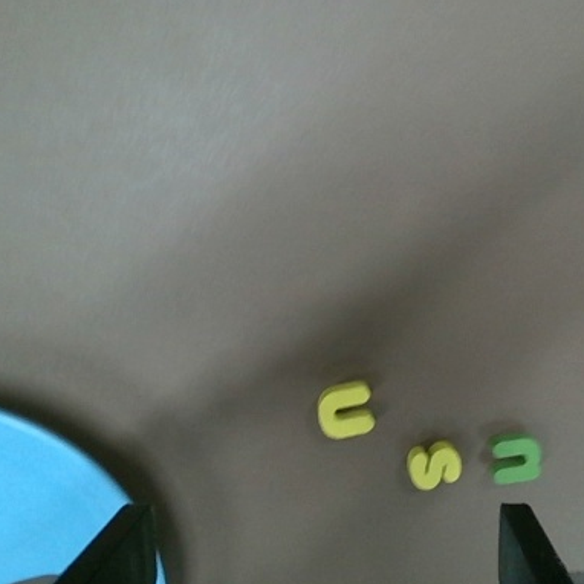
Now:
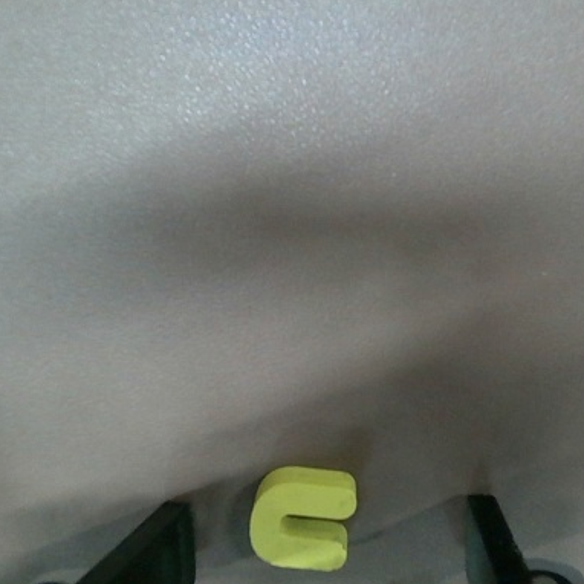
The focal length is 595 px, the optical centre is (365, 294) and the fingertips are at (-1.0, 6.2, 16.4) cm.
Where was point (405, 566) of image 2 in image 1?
[418, 417]
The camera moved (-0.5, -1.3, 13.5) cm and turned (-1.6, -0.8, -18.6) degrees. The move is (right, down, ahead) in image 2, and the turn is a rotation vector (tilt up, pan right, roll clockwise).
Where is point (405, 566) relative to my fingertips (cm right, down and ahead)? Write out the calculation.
In image 1: (418, 417)
Lens distortion: small
Corrected for the turn = (418, 417) rotated by (1.6, 0.8, 18.6) degrees = (387, 412)
Disparity in y = 412 − 566 = -154 px
Pixels from centre = 412 − 294 = 118 px
Depth = (focal length × move down − pixels from centre × move ahead) / disparity = (595 × (-1.3) − 118 × 13.5) / (-154) = (-773.5 − 1593) / (-154) = -2366.5 / (-154) = 15.4 cm
Right of the camera = (x − centre x) × depth / focal length = (405 − 365) × 15.4 / 595 = 1.0 cm
Down from the camera = (y − centre y) × depth / focal length = (566 − 294) × 15.4 / 595 = 7.0 cm
Offset = (right, down, depth) − fingertips = (1.0, 7.0, 15.4) − (-1.0, 6.2, 16.4) = (2.0, 0.8, -1.0) cm
Between the fingers? maybe
